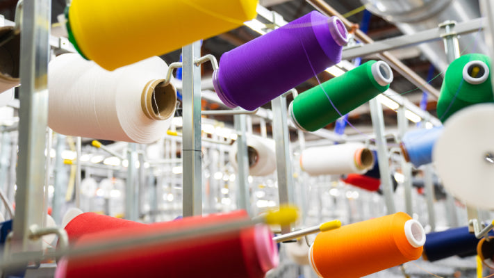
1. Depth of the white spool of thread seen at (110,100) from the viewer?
115.8cm.
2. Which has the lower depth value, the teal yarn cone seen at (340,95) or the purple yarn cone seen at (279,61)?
The purple yarn cone.
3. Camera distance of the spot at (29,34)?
96.5cm.
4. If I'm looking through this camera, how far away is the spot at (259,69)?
108.2cm.
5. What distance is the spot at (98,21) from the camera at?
90.0cm.
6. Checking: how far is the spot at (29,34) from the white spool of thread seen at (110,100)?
23.3cm.
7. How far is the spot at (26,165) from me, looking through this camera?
92.3cm.
